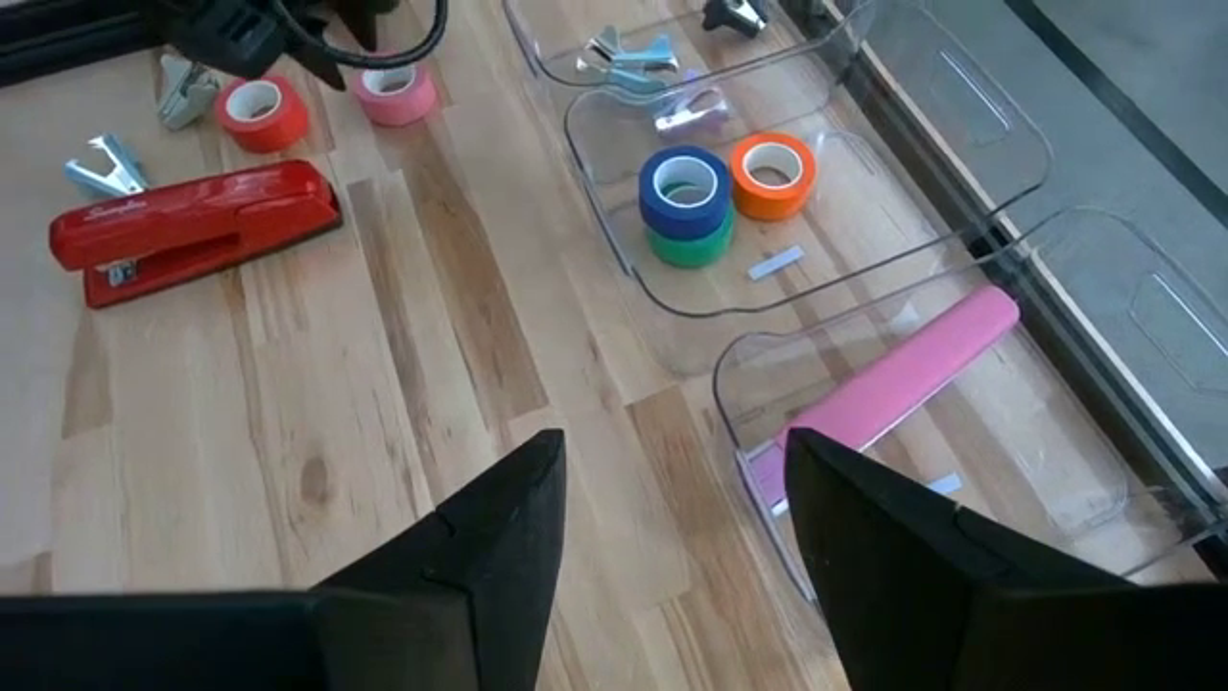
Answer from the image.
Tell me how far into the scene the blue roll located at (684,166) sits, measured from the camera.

42.3 cm

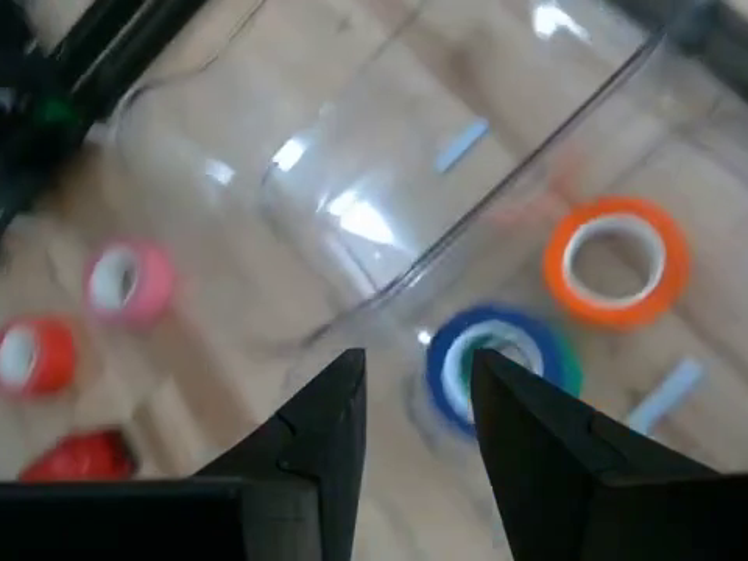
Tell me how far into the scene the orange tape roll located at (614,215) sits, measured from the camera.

23.6 cm

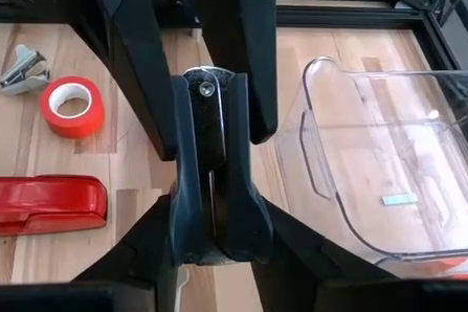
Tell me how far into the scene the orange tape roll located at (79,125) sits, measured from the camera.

33.6 cm

